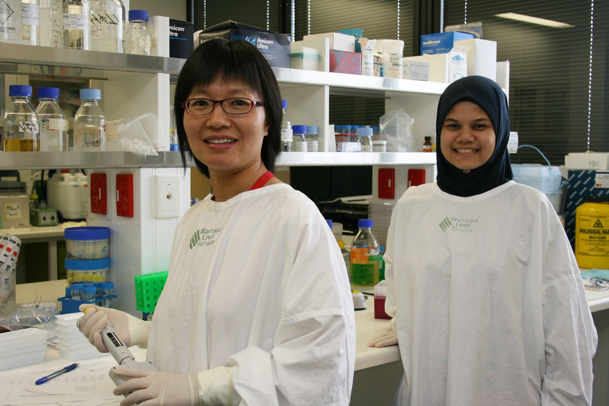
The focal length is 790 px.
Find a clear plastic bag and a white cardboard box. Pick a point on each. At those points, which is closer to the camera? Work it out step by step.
Clear plastic bag: at (133, 134), depth ≈ 199.0 cm
White cardboard box: at (336, 41), depth ≈ 233.6 cm
Depths: 199.0 < 233.6
Closer: clear plastic bag
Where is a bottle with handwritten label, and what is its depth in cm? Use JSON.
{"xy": [52, 121], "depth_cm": 192.8}
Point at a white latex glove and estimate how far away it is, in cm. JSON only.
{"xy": [119, 325], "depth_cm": 164.9}
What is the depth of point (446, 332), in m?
1.83
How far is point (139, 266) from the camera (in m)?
2.04
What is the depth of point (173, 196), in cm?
205.8
